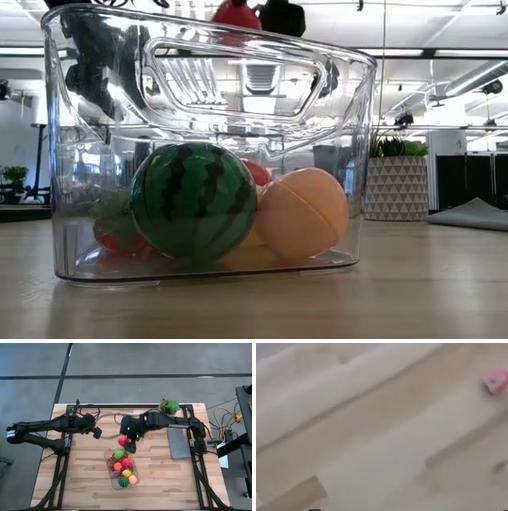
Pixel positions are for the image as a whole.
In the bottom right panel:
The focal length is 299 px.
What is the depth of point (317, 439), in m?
0.288
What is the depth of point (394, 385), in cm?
31.3
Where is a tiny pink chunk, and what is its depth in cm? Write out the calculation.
Position in the image: (497, 381)
Edge pixels: (488, 373), (505, 389)
Apparent size = sqrt((505 - 488)^2 + (389 - 373)^2) = 23 px
Physical size ≈ 2.5 cm
Depth = focal length * physical size / apparent size = 299 * 2.5 / 23 = 32.5 cm
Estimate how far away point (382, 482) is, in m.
0.287
